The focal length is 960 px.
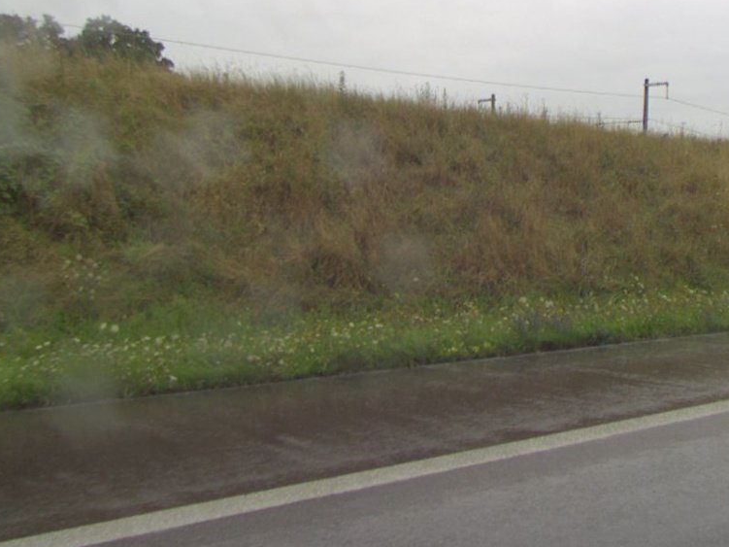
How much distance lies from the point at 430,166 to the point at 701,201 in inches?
299

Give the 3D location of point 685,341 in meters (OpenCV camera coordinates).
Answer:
(4.90, 0.99, 14.55)

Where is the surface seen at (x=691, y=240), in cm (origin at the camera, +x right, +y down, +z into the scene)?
(724, -70, 2104)

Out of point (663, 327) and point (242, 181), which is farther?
point (242, 181)

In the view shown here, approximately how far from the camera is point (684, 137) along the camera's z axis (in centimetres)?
2826

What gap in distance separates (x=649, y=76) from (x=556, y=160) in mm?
34892

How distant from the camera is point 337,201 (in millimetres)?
16969

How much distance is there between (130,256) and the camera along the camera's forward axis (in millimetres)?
13246

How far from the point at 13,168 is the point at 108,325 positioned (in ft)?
9.48

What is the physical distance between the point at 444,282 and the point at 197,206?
4.18 metres

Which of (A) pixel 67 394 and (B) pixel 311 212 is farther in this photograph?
(B) pixel 311 212

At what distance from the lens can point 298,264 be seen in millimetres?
14787

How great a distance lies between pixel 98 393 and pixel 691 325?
9443 millimetres

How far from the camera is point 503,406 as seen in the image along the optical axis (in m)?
19.3

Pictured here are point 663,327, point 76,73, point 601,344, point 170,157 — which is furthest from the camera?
point 76,73

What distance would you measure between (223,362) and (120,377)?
3.62ft

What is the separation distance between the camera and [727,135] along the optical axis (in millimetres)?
30431

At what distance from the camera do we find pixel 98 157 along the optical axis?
47.8ft

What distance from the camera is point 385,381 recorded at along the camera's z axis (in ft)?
36.2

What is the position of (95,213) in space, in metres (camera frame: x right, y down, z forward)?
(-3.80, -0.83, 13.80)

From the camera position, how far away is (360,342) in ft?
35.2

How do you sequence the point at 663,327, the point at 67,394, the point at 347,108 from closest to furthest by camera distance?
the point at 67,394 → the point at 663,327 → the point at 347,108

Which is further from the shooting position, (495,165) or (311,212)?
(495,165)
